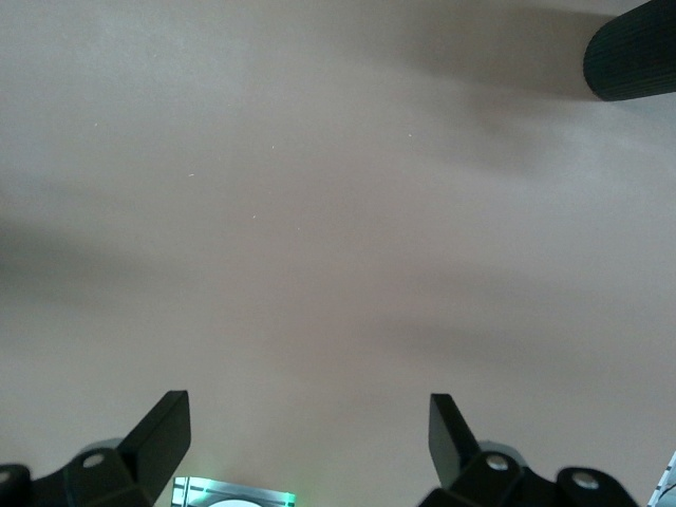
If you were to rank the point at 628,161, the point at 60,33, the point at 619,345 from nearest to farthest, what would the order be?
1. the point at 60,33
2. the point at 628,161
3. the point at 619,345

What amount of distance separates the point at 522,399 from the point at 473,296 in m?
0.19

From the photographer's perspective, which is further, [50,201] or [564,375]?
[564,375]

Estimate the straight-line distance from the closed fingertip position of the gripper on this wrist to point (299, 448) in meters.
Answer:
0.54

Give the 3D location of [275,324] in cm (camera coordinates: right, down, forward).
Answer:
(-9.3, 9.9, 58.3)

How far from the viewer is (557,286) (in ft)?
1.88

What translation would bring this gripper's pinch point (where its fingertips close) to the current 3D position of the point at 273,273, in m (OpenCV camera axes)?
(-0.082, -0.035, 0.399)

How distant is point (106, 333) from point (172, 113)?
325mm

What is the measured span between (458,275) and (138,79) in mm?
483

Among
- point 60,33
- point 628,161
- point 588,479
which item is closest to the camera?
point 588,479

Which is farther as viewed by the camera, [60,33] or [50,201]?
[50,201]

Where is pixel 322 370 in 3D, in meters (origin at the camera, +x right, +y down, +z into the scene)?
(-0.027, 0.170, 0.602)

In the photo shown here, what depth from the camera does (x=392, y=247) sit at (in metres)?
0.56

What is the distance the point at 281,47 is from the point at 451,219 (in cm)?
30.5

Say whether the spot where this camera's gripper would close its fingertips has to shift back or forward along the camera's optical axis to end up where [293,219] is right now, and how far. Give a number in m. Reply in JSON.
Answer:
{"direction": "forward", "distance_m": 0.380}

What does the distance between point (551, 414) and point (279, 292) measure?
0.46 metres

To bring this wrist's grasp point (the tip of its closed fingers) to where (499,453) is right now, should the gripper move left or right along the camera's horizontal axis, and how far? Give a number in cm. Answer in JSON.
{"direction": "right", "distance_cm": 5.3}

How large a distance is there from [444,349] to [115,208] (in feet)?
1.62

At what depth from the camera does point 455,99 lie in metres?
0.51

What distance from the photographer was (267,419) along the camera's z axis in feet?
2.04

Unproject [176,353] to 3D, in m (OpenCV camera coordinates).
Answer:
(-0.239, 0.143, 0.593)

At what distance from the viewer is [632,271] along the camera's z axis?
569mm

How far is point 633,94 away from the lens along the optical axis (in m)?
0.46

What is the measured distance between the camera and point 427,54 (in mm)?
495

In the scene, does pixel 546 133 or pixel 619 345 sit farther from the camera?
pixel 619 345

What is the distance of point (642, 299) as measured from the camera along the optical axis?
58.0cm

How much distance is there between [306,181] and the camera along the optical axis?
0.53 m
